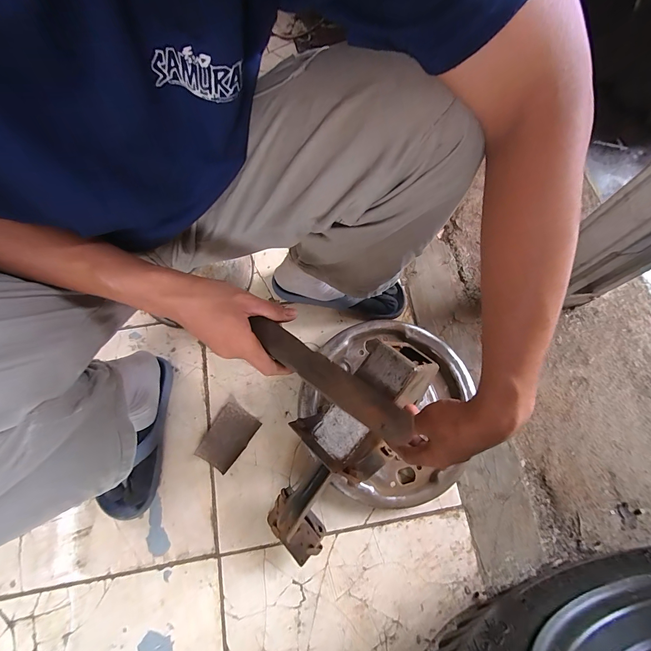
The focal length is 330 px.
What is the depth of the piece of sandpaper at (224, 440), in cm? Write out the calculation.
Opposite edges: (245, 410), (207, 462)
True size ≈ 11.3 cm
Size in pixels = √((245 − 207)² + (462 − 410)²) = 64 px
Depth = focal length × true size / size in pixels = 330 × 11.3 / 64 = 58.3 cm
